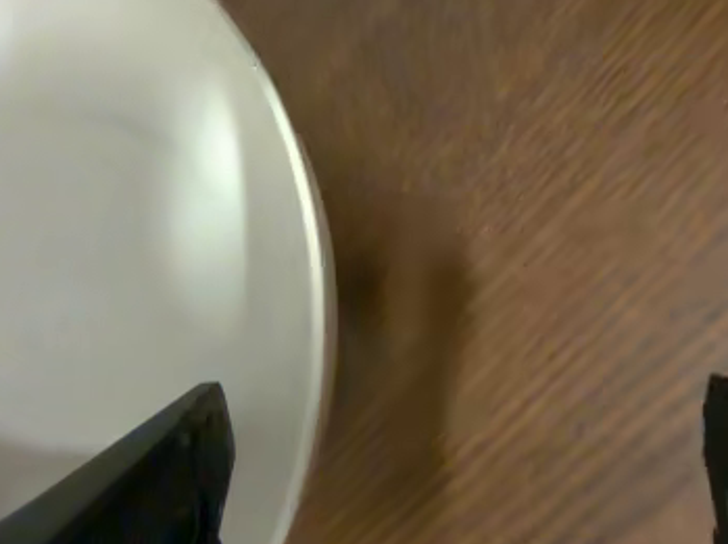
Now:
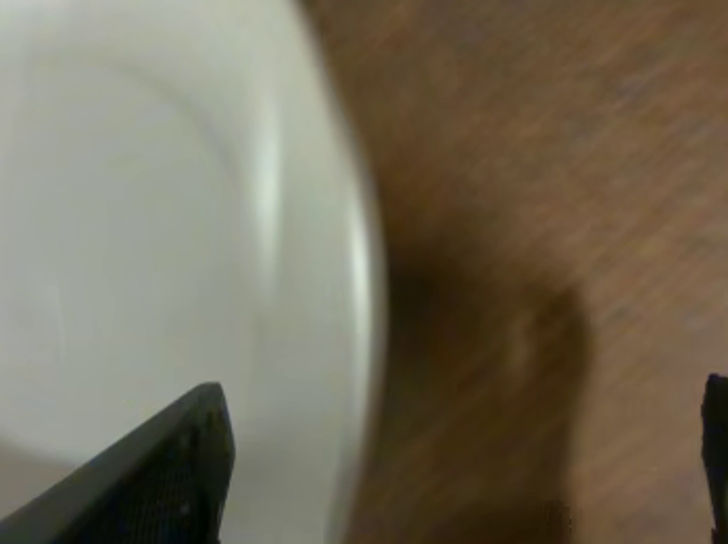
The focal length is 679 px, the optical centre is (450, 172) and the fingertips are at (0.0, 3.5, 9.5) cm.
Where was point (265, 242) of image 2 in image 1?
[231, 239]
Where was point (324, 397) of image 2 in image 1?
[285, 383]
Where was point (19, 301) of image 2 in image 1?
[10, 312]
